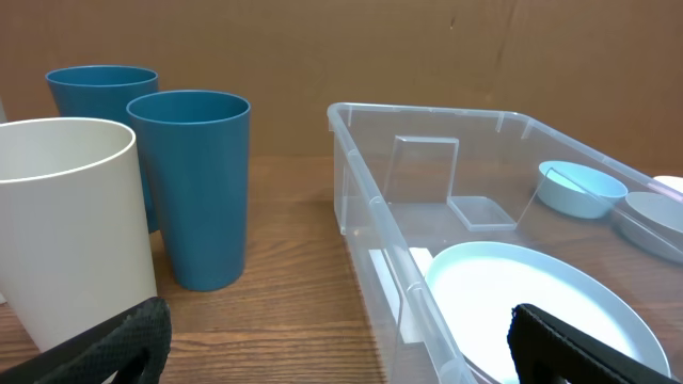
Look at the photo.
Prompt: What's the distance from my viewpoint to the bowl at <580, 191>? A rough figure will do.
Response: Maybe 37 cm.

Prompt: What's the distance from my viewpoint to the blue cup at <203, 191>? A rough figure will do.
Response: Maybe 27 cm.

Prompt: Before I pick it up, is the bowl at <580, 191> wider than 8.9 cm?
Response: No.

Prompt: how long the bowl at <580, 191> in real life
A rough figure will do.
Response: Estimated 9 cm.

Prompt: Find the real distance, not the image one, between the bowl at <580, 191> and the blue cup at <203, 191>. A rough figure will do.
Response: Close to 38 cm.

